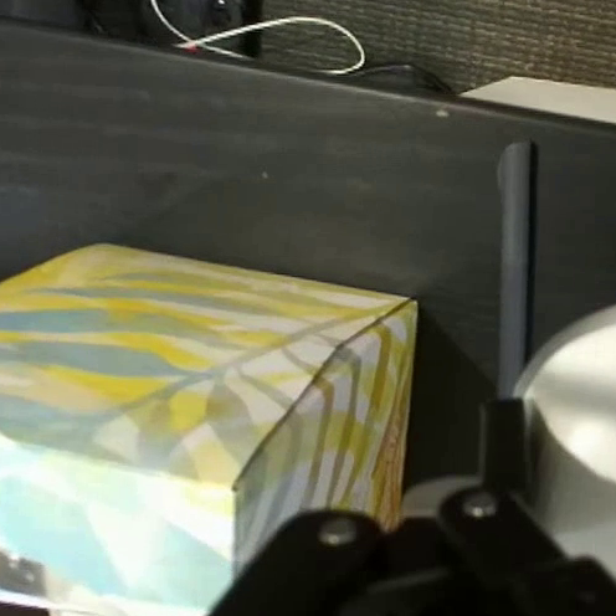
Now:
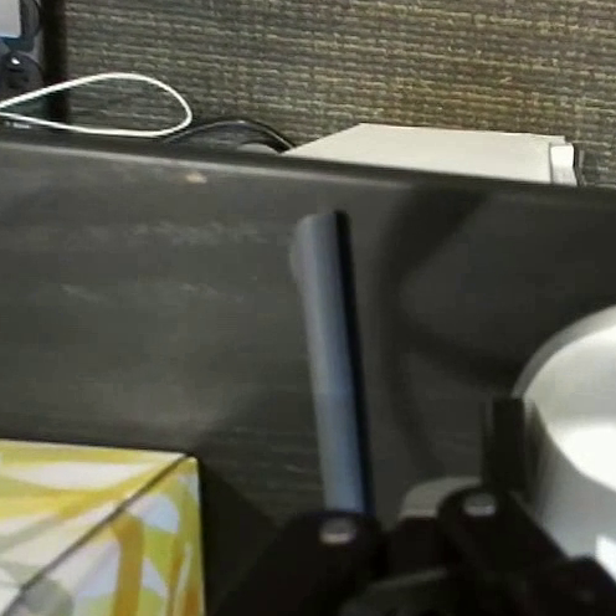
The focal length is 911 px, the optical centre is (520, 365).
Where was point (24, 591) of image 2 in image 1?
[338, 352]
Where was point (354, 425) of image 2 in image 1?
[526, 289]
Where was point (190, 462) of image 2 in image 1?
[414, 305]
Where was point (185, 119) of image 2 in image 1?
[359, 62]
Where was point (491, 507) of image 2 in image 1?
on the gripper
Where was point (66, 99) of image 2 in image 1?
[259, 38]
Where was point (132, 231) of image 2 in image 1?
[396, 147]
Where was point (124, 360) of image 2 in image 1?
[379, 233]
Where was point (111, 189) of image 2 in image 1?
[386, 118]
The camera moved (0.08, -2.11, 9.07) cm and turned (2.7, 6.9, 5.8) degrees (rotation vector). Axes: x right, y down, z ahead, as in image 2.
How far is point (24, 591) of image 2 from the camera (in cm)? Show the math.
In image 1: (338, 352)
Lens distortion: small
Without the rotation = (338, 352) rotated by (-2.7, -6.9, -5.8) degrees = (222, 420)
Disparity in x = 222 - 24 = 198 px
Pixels from centre = 222 - 520 = -298 px
Depth = (focal length * move right - pixels from centre * move ahead) / disparity = (911 * 0.08 - (-298) * 9.07) / 198 = (72.88 - (-2702.86)) / 198 = 2775.74 / 198 = 14.0 cm
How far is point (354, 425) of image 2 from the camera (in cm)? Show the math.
In image 1: (526, 289)
Lens distortion: small
Without the rotation = (526, 289) rotated by (-2.7, -6.9, -5.8) degrees = (411, 337)
Disparity in y = 337 - 425 = -88 px
Pixels from centre = 337 - 365 = -28 px
Depth = (focal length * move down - pixels from centre * move ahead) / disparity = (911 * (-2.11) - (-28) * 9.07) / (-88) = (-1922.21 - (-253.96)) / (-88) = -1668.25 / (-88) = 19.0 cm
